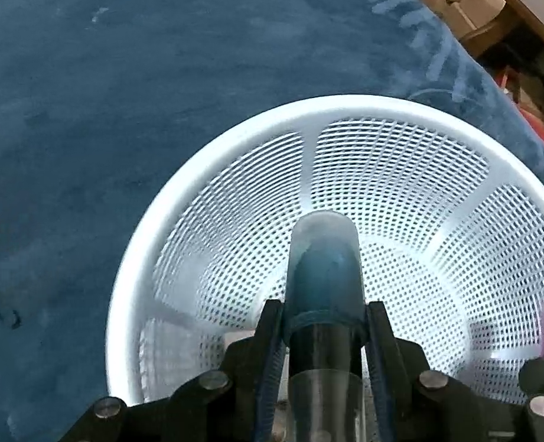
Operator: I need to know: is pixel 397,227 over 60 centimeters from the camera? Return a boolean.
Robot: False
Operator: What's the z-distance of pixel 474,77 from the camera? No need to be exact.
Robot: About 34 centimeters
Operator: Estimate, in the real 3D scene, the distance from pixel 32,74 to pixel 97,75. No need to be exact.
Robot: About 8 centimeters
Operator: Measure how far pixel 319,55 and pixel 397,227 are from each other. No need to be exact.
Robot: About 18 centimeters
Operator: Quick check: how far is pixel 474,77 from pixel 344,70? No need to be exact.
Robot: About 16 centimeters
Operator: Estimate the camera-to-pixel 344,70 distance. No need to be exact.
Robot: About 31 centimeters
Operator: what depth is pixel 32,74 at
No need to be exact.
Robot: About 28 centimeters
